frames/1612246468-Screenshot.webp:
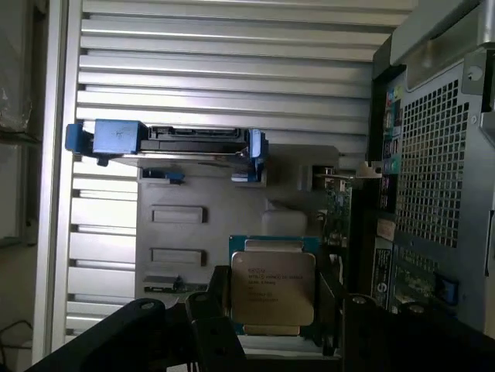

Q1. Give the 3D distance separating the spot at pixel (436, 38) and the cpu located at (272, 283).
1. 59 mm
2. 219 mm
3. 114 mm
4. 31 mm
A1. 2.

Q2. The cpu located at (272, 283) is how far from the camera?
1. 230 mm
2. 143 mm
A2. 2.

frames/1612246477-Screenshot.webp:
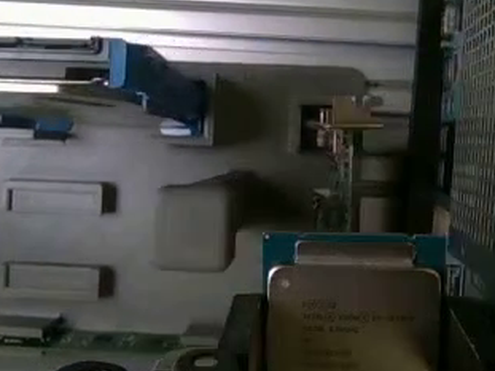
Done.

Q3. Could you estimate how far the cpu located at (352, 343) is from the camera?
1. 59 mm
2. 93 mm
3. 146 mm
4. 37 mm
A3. 3.

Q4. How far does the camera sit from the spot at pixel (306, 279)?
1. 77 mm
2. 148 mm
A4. 2.

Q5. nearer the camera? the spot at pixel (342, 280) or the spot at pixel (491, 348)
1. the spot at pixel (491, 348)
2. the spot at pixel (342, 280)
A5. 1.

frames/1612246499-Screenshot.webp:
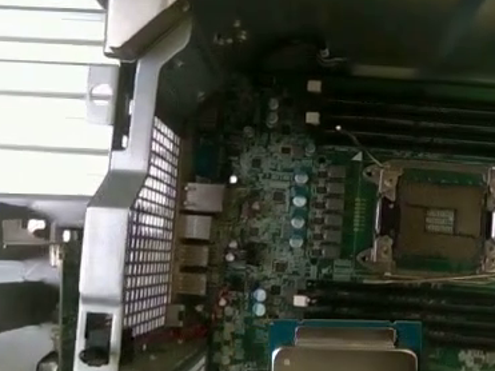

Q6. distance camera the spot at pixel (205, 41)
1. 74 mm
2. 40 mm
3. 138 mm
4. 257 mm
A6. 4.

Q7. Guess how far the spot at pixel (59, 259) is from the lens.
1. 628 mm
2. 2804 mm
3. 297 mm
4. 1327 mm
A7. 3.

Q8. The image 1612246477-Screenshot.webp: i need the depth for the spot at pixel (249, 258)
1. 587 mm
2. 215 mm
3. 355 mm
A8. 3.

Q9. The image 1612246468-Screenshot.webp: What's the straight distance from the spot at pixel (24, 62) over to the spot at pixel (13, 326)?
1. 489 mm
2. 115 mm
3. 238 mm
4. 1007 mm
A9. 4.

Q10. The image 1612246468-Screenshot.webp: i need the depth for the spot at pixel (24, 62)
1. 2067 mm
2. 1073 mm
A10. 2.

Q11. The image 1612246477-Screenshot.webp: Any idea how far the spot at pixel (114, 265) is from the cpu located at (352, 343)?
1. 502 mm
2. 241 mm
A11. 2.

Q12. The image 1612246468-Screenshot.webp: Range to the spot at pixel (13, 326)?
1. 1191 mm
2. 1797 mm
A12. 1.

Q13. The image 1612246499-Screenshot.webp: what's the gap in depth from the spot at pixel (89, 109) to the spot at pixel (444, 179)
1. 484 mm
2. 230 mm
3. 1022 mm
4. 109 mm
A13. 4.

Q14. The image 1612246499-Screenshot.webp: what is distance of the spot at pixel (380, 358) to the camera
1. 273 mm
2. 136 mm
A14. 2.

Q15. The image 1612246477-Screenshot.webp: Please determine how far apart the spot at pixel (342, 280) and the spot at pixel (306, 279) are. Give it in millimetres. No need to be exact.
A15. 9 mm

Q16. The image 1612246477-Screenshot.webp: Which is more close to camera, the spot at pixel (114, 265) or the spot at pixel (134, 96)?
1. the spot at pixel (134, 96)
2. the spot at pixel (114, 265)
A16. 1.

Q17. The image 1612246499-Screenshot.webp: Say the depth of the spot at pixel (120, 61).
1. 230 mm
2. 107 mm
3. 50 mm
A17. 1.

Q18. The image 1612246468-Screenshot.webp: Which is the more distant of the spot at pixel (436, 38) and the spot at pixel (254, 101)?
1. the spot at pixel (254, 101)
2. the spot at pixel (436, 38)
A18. 1.

